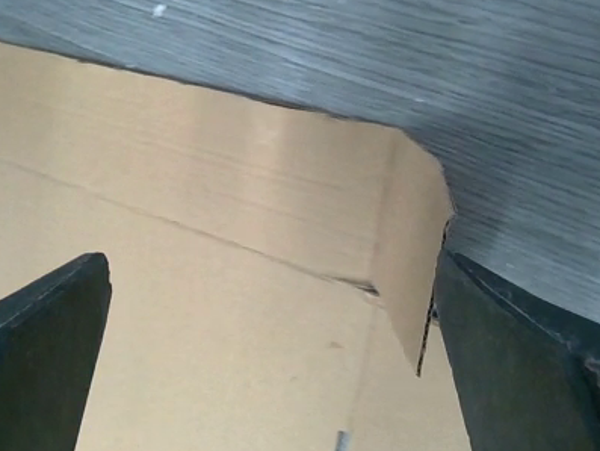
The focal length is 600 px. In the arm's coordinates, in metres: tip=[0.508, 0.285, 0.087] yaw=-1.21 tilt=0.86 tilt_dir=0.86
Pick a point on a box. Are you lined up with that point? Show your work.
Box: pixel (271, 235)
Where the gripper would land, going straight down: (365, 214)
Offset right in the picture ≈ -0.039 m
Offset up in the picture ≈ -0.012 m
Picture right, in the arm's axes = (cos(yaw), sin(yaw)) = (cos(-1.21), sin(-1.21)) = (0.353, -0.936)
Picture up, in the arm's axes = (-sin(yaw), cos(yaw)) = (0.936, 0.353)
Move = offset right × picture right + offset up × picture up = -0.039 × (0.353, -0.936) + (-0.012) × (0.936, 0.353) = (-0.025, 0.032) m
Goal = tip + move = (0.508, 0.285) + (-0.025, 0.032) = (0.483, 0.317) m
Distance to move = √((-0.025)² + 0.032²) = 0.041 m
Lined up (within 0.02 m)? 0.041 ≥ 0.02, so no
